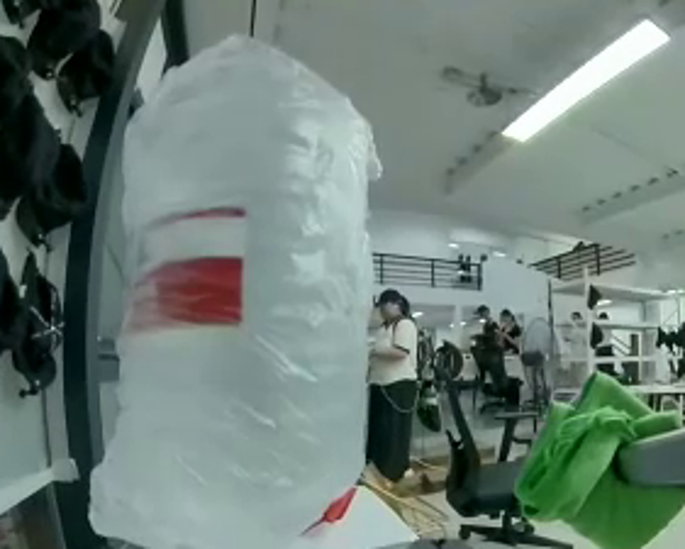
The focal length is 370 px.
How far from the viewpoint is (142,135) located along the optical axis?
373 mm

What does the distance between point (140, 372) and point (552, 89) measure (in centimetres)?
232.5

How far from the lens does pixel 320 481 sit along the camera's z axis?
0.949 ft

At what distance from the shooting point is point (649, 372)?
306.6 centimetres

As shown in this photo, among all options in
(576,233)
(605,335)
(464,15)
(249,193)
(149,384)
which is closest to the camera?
(149,384)

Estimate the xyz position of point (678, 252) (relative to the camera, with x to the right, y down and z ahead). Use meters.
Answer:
(4.488, -0.549, 3.793)

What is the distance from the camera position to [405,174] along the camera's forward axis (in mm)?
3798

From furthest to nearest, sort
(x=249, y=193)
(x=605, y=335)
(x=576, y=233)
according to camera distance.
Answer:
(x=576, y=233)
(x=605, y=335)
(x=249, y=193)

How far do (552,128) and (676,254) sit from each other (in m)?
3.29

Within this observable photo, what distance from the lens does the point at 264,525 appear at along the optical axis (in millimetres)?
273

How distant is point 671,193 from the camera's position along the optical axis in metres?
2.84

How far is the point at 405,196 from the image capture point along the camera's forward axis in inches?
168.11

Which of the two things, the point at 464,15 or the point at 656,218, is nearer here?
the point at 464,15

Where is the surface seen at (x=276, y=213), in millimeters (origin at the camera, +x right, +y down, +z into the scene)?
(-57, -53, 330)

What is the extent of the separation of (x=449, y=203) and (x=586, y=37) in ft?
8.33

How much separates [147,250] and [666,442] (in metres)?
0.42

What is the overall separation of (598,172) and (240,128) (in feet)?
12.67

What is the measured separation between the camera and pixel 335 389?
31.0 cm

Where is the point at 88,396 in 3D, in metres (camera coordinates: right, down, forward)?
(-0.623, 0.259, 0.809)

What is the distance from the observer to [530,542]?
1.31 m

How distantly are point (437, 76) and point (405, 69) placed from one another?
21.8 centimetres

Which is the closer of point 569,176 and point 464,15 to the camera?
point 464,15

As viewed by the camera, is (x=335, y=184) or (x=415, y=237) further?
(x=415, y=237)
